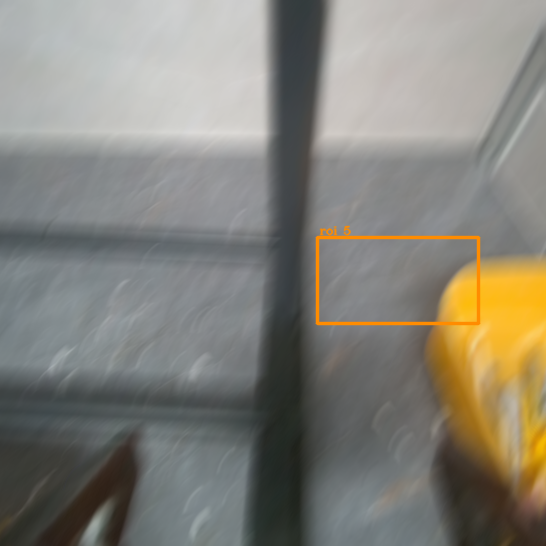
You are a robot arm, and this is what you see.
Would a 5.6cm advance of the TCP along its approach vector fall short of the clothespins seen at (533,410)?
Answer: yes
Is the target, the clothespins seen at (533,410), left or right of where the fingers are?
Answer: right
